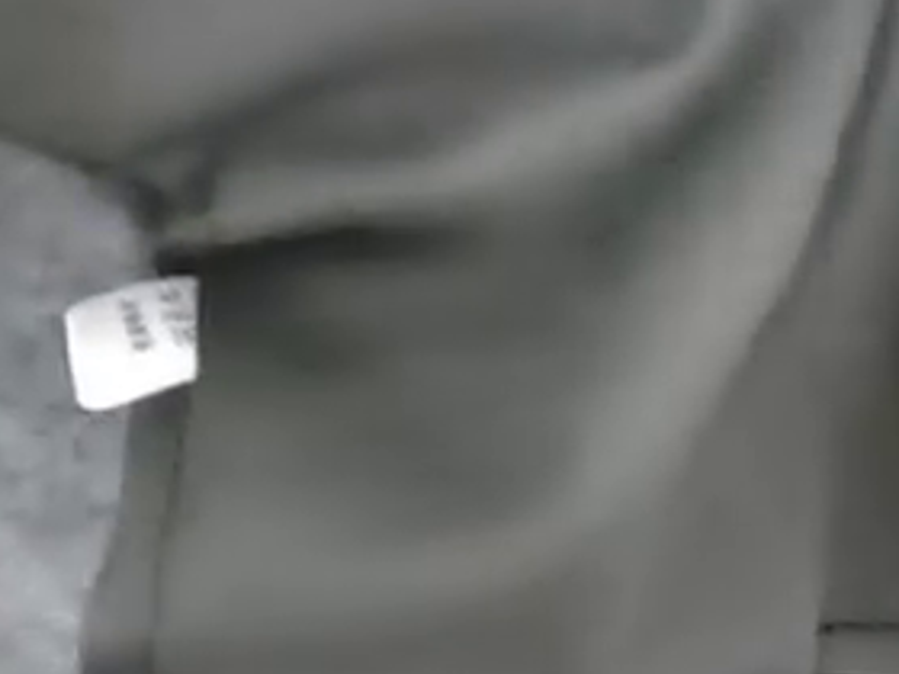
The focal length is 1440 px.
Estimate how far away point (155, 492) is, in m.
0.157
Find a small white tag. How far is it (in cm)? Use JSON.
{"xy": [133, 341], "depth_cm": 14.9}
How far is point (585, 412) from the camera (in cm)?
14.1
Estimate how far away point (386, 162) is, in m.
0.138
